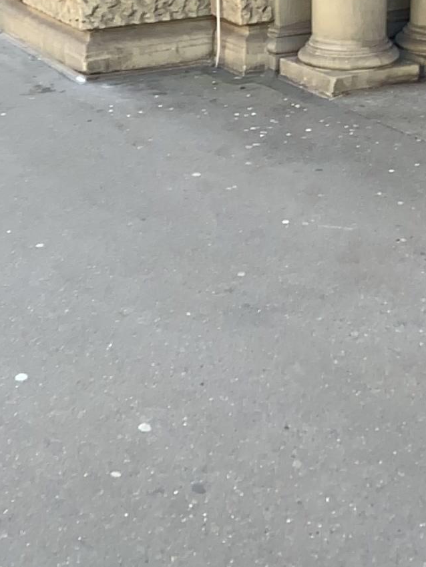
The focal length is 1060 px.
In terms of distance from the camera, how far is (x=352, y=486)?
255 cm

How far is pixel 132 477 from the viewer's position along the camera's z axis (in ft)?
8.55

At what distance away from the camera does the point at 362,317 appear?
131 inches

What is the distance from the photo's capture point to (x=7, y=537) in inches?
94.9

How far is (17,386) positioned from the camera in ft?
9.84

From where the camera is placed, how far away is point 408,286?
3.51 meters

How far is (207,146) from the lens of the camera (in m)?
4.89

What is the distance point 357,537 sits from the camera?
239 cm

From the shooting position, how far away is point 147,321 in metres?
3.35
